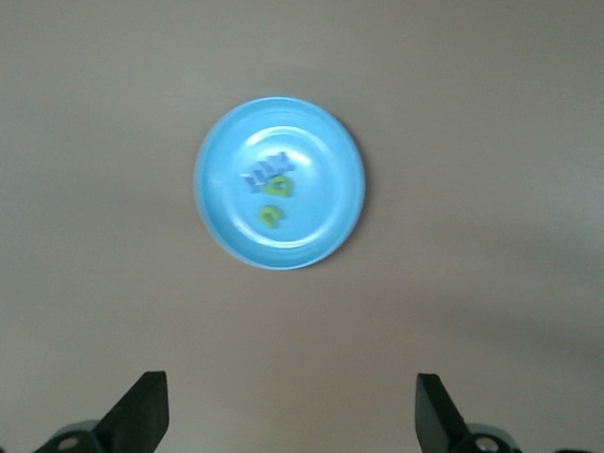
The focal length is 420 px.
If I'm looking through this camera, how far away is the surface at (293, 431)? 55.3 cm
In terms of distance to the camera, which is greater: the surface at (94, 98) or the surface at (592, 300)? the surface at (94, 98)
How far is the surface at (592, 300) from the surface at (94, 98)? 64.8 cm
What depth does the camera see the surface at (366, 279) at? 50.5 cm
farther from camera: the surface at (136, 162) or the surface at (40, 415)? the surface at (40, 415)
